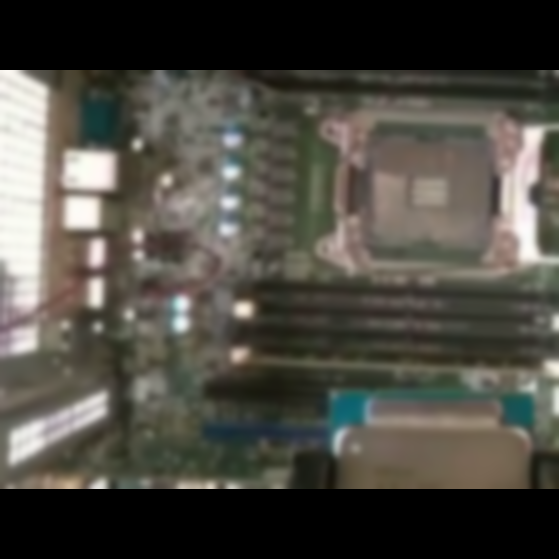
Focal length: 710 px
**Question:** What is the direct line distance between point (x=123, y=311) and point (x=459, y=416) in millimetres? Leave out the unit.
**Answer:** 219

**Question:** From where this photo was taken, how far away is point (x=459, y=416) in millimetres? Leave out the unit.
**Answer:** 156

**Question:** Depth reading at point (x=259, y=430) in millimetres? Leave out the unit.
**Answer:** 334

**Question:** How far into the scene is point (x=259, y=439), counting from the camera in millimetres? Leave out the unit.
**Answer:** 321

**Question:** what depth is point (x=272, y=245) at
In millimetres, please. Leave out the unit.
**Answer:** 331

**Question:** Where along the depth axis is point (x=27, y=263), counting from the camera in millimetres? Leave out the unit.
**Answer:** 302

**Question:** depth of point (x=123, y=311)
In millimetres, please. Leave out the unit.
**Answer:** 344

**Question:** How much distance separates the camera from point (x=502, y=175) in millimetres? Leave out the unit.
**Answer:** 318

